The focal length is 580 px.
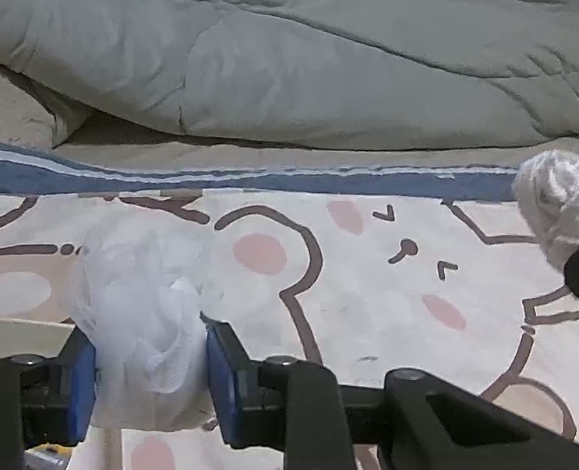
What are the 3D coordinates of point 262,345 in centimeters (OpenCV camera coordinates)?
(-2.0, 8.6, 45.1)

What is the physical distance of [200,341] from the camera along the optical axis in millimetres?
141

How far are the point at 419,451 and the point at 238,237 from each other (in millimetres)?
456

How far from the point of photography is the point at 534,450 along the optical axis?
75 millimetres

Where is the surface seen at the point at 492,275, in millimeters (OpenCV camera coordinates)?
(206, 42, 560)

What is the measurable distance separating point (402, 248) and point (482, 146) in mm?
344

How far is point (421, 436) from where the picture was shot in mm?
81

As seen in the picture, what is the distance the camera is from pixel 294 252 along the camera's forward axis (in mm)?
529

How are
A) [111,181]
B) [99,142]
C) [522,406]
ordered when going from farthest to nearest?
[99,142], [111,181], [522,406]

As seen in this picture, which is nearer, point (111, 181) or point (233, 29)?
point (111, 181)

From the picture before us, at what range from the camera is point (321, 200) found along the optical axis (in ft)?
1.902

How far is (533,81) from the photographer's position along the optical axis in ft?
2.746

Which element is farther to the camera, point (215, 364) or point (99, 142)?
point (99, 142)

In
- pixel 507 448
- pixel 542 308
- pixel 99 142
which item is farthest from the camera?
pixel 99 142

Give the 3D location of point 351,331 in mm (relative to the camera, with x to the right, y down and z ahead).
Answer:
(53, 79, 476)

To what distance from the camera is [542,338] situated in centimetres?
49.9

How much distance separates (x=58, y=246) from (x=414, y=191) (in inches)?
14.96

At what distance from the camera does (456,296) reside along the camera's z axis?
1.740 ft

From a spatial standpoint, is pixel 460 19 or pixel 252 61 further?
pixel 460 19

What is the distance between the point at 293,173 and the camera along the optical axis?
0.657 m

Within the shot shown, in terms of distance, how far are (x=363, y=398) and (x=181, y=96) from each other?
24.61 inches

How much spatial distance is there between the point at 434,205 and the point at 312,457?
0.562 meters

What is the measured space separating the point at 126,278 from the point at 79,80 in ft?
1.794
